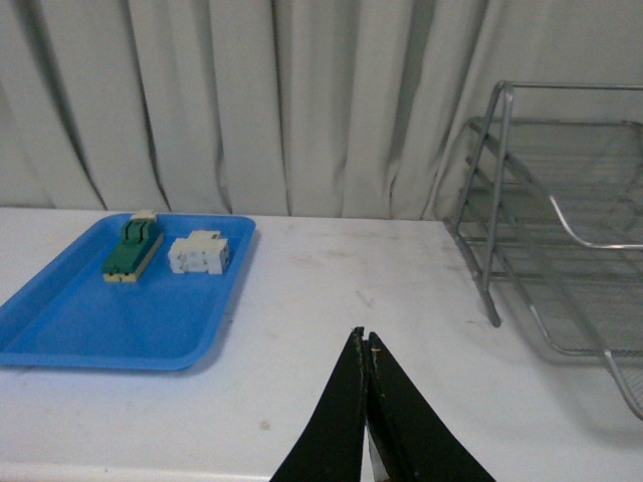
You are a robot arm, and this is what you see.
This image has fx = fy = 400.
Relative to the camera, the green-and-cream switch located at [134, 252] sits at a depth of 22.5 inches.
Relative to the camera, the white block located at [199, 254] sits at a depth of 21.9 inches.
Relative to the camera, the surface at [75, 241] sits at a depth of 23.4 inches.
